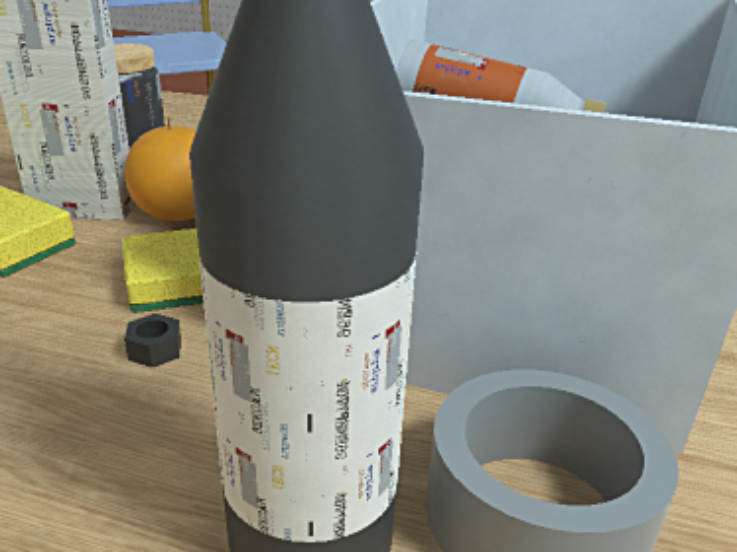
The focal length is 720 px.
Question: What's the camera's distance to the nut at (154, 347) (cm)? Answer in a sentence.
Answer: The distance from the camera to the nut at (154, 347) is 42.6 centimeters.

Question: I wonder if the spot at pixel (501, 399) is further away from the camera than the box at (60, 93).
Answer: no

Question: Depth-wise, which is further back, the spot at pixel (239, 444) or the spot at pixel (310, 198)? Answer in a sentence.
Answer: Between the spot at pixel (239, 444) and the spot at pixel (310, 198), the more distant from the lens is the spot at pixel (239, 444).

